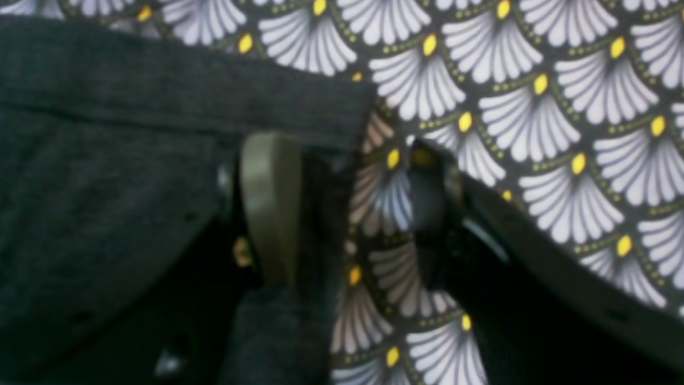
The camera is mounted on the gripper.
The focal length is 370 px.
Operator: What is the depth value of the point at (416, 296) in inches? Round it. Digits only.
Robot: 5
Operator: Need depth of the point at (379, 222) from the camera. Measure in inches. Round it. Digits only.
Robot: 5
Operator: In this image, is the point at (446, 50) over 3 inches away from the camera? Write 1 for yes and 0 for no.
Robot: 1
